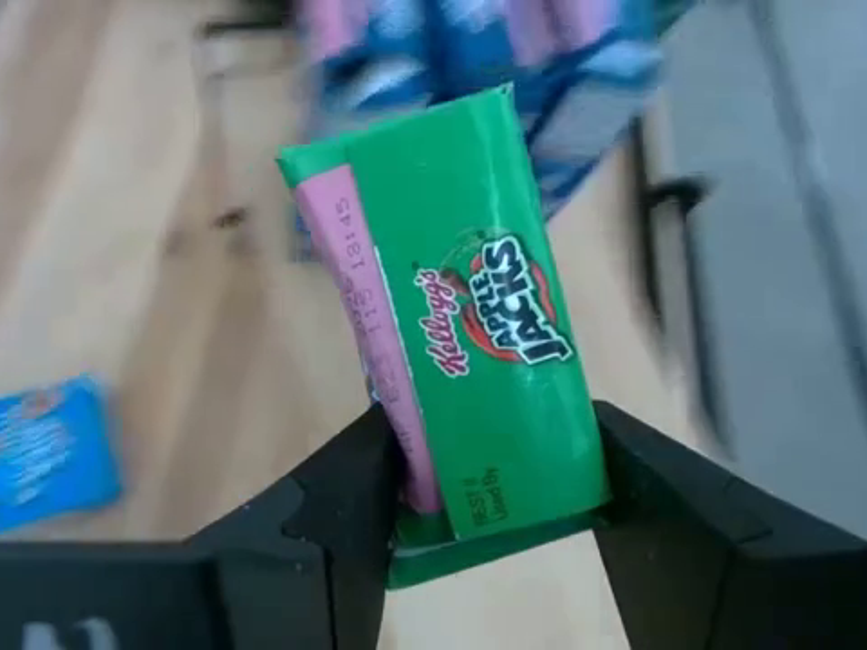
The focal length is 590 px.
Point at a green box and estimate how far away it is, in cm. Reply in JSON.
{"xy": [452, 380], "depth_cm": 8.7}
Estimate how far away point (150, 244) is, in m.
0.433
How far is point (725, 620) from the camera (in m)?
0.063
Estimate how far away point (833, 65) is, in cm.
228.3
